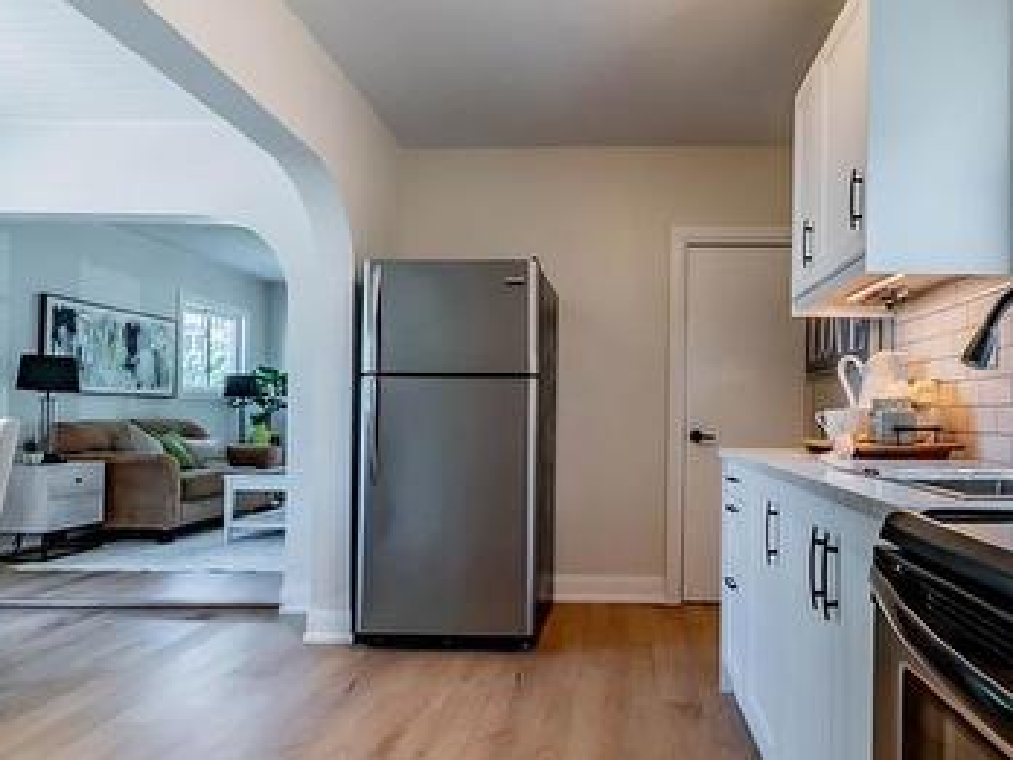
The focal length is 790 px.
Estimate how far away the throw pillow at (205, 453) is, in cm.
708.4
